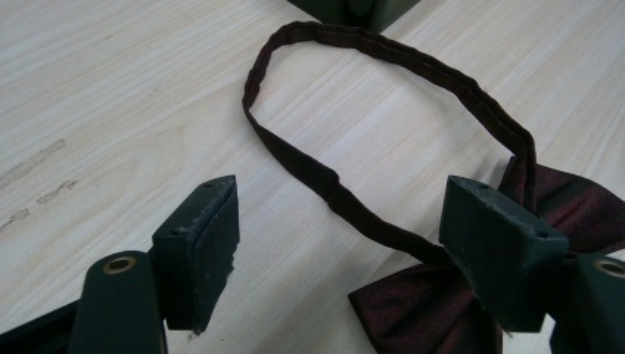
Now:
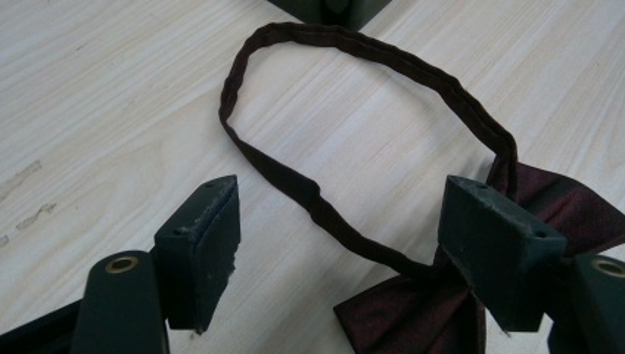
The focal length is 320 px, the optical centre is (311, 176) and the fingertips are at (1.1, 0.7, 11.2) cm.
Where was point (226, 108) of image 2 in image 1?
[250, 97]
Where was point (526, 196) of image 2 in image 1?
[543, 195]
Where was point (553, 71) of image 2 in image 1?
[567, 81]
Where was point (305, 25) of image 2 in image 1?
[328, 26]
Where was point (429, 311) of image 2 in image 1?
[446, 301]
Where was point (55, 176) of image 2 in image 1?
[78, 154]
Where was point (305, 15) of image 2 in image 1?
[327, 17]
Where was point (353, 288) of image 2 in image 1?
[369, 275]
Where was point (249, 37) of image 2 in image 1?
[274, 33]
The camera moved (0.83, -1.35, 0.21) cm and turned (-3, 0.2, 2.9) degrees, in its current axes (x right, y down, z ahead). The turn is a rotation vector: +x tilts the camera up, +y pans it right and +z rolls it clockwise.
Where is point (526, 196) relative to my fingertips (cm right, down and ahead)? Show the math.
Same point in image 1: (543, 195)
Lens distortion: small
Without the rotation = (543, 195) rotated by (3, -0.2, -2.9) degrees = (541, 167)
Parallax in y = 167 - 196 = -29 px
Pixels from centre = 167 - 176 = -9 px
Depth = (focal length * move down - pixels from centre * move ahead) / parallax = (320 * (-1.35) - (-9) * 0.21) / (-29) = (-432 - (-1.89)) / (-29) = -430.11 / (-29) = 14.8 cm
Right of the camera ~ 10.1 cm
Down from the camera ~ 1.0 cm
From the fingertips = (right, down, depth) - fingertips = (10.1, 1.0, 14.8) - (1.1, 0.7, 11.2) = (9.0, 0.3, 3.6) cm
If I closed now, would that point be between the fingertips? no
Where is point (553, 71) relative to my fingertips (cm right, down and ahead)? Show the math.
Same point in image 1: (567, 81)
Lens distortion: small
Without the rotation = (567, 81) rotated by (3, -0.2, -2.9) degrees = (564, 50)
Parallax in y = 50 - 71 = -21 px
Pixels from centre = 50 - 176 = -126 px
Depth = (focal length * move down - pixels from centre * move ahead) / parallax = (320 * (-1.35) - (-126) * 0.21) / (-21) = (-432 - (-26.46)) / (-21) = -405.54 / (-21) = 19.3 cm
Right of the camera ~ 14.8 cm
Down from the camera ~ -6.4 cm
From the fingertips = (right, down, depth) - fingertips = (14.8, -6.4, 19.3) - (1.1, 0.7, 11.2) = (13.7, -7.1, 8.1) cm
If I closed now, would that point be between the fingertips? no
